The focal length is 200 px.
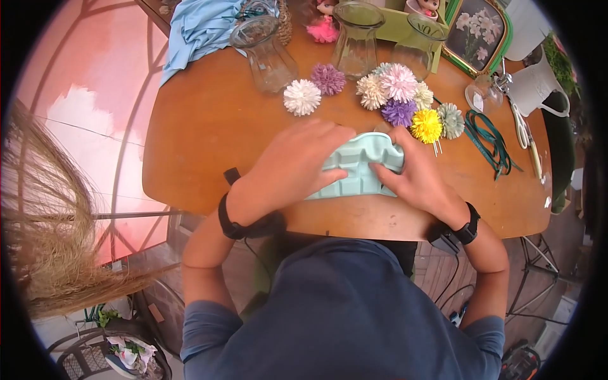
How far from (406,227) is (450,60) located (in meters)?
0.435

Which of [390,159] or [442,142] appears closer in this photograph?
[390,159]

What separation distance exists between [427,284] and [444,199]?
112.8cm

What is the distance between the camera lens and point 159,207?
46.71 inches

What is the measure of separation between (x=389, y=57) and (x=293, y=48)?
208mm

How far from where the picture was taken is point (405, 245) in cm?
49.6

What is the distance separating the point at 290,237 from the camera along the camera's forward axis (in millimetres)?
542

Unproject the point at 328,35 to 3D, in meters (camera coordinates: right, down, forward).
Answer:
(0.060, -0.322, 0.304)

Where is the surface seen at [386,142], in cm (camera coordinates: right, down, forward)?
(10.5, -5.9, 21.4)

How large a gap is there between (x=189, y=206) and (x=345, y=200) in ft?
1.072

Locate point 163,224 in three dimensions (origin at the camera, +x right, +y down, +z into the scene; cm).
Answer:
(-107.8, 26.2, 124.8)

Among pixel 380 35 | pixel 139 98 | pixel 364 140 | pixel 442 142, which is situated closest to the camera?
pixel 364 140

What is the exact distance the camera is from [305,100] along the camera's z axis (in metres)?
0.296

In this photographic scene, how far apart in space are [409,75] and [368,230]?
0.267m

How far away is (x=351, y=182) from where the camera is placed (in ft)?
0.921

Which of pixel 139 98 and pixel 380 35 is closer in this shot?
pixel 380 35

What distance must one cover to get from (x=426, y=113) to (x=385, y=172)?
0.143m

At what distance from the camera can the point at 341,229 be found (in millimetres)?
317

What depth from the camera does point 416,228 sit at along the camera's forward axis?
0.296 meters

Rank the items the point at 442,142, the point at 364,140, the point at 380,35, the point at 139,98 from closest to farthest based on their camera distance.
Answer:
the point at 364,140 → the point at 380,35 → the point at 442,142 → the point at 139,98

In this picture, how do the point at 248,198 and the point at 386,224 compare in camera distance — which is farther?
the point at 386,224

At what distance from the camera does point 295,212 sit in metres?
0.326

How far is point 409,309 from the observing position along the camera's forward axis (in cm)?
21.6
